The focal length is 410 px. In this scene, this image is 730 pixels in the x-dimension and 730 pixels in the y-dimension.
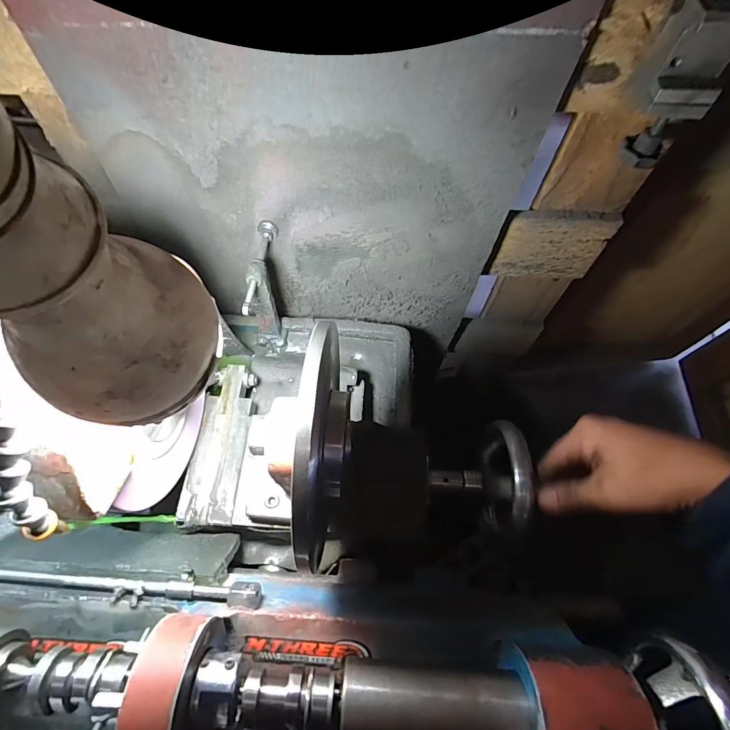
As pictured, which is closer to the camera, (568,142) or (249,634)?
(249,634)

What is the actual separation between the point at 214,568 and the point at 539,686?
249 millimetres

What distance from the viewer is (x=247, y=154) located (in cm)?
42.1

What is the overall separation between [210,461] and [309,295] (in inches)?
11.62

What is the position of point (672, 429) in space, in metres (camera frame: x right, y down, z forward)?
(0.801, 0.172, 1.076)

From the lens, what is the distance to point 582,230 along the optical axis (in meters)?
0.507

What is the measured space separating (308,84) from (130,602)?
44.1cm

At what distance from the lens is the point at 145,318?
0.450ft

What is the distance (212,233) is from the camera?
19.98 inches

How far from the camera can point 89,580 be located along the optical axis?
29.5 cm

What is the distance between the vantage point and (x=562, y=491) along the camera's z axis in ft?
1.127

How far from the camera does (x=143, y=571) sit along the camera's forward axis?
31.8 cm

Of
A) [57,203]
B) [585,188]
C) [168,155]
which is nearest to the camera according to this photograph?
[57,203]

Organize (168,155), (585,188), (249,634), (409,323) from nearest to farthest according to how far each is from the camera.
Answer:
(249,634) < (168,155) < (585,188) < (409,323)

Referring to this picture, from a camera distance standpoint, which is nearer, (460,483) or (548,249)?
(460,483)

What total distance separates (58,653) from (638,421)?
50.84 inches

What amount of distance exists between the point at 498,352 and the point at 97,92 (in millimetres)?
652

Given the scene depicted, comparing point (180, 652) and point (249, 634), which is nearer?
point (180, 652)

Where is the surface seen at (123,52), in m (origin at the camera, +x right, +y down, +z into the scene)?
(-0.201, -0.258, 0.346)

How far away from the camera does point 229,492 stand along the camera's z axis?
1.275 ft

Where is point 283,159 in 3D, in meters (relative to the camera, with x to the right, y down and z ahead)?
(-0.083, -0.207, 0.421)

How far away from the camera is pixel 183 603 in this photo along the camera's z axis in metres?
0.294

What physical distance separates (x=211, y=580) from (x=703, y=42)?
1.796 feet
